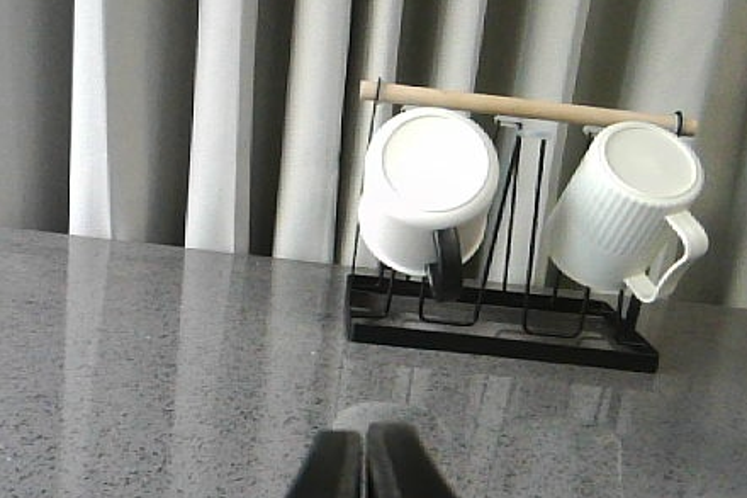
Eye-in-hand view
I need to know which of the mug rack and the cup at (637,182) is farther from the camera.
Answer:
mug rack
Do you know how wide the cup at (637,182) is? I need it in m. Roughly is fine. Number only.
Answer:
0.10
